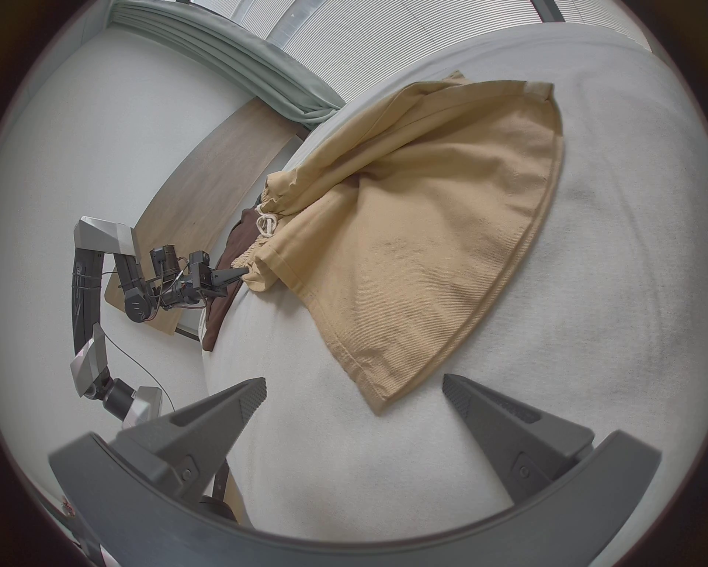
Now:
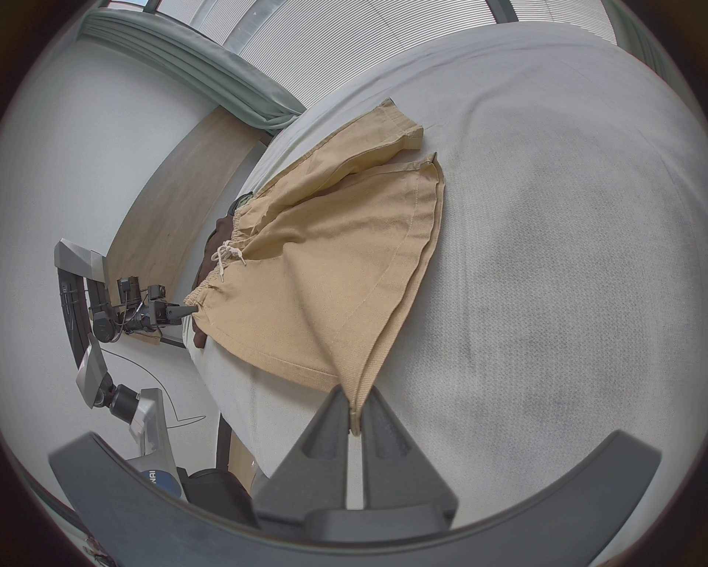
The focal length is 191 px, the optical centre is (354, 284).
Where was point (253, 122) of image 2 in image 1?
[290, 115]
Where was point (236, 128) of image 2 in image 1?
[273, 120]
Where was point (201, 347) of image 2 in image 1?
[209, 349]
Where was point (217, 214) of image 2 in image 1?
[247, 204]
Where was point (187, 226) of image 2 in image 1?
[214, 215]
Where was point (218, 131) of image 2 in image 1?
[254, 121]
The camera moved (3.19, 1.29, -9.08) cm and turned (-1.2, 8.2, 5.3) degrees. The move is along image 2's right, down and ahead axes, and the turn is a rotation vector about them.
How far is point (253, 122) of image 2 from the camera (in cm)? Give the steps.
Same point in image 1: (290, 115)
Lens distortion: too large to triangulate
Depth by eye ≈ 91.7 cm
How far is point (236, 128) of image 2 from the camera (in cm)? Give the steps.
Same point in image 1: (273, 120)
Lens distortion: too large to triangulate
Depth by eye ≈ 91.0 cm
